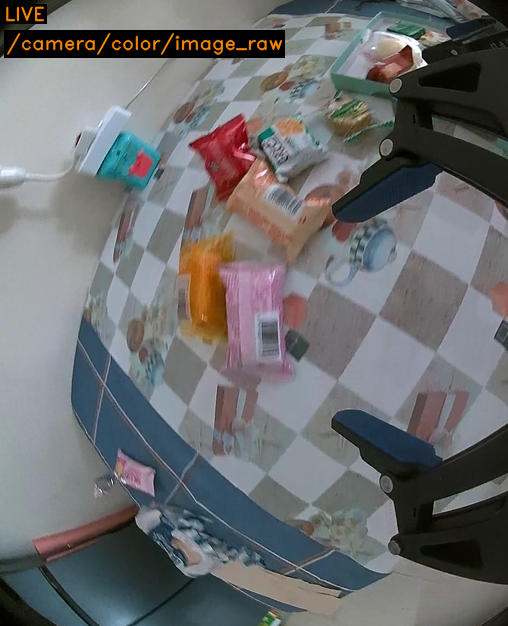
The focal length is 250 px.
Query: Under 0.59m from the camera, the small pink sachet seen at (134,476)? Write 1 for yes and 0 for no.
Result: 1
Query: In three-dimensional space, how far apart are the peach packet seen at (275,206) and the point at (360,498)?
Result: approximately 0.290m
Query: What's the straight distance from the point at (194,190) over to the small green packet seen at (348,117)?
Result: approximately 0.207m
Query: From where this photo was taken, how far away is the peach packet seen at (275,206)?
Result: approximately 0.199m
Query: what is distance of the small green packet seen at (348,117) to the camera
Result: approximately 0.179m
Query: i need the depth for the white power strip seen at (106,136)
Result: approximately 0.249m
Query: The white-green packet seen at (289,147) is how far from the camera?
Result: approximately 0.204m
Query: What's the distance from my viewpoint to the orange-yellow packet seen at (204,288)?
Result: approximately 0.227m
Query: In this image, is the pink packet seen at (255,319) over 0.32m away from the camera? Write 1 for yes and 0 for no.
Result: 0
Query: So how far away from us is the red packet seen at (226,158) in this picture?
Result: approximately 0.222m
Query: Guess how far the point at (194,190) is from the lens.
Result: approximately 0.292m
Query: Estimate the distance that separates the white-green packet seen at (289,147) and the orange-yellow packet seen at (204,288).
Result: approximately 0.161m
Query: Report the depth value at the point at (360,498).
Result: approximately 0.181m
